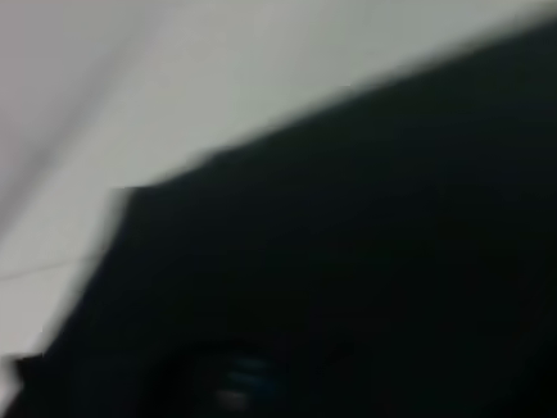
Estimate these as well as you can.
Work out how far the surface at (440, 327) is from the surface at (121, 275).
approximately 32.8 centimetres
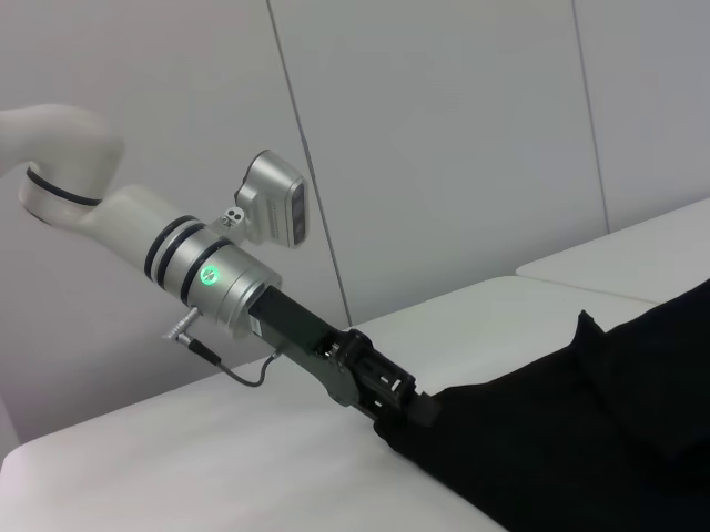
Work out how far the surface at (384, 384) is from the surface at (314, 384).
approximately 21.5 centimetres
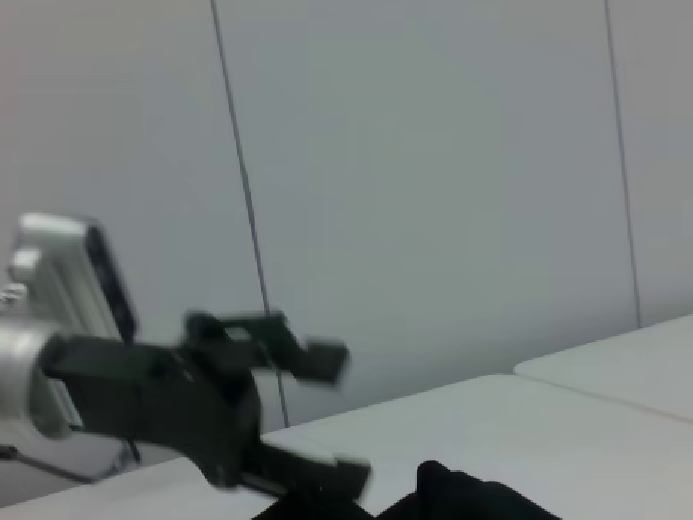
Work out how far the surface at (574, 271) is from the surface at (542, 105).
approximately 17.6 centimetres
